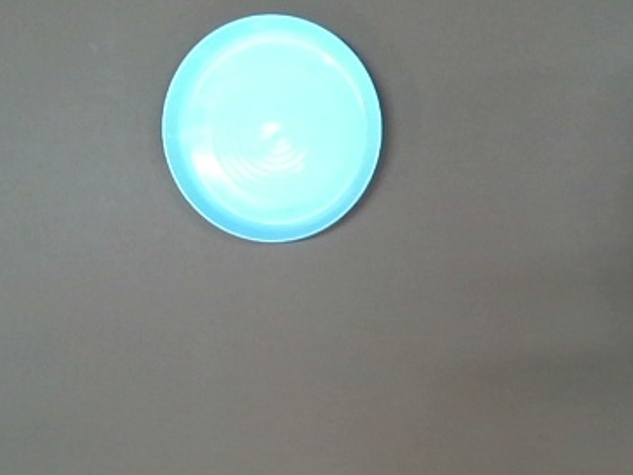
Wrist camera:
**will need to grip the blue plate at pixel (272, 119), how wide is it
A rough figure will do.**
0.19 m

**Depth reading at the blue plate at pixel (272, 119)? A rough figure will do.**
0.57 m

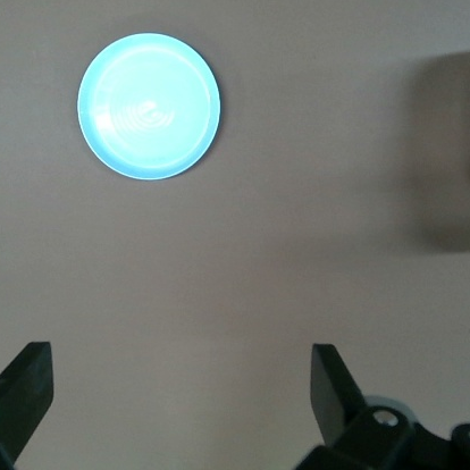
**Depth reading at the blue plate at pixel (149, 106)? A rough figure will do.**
0.58 m

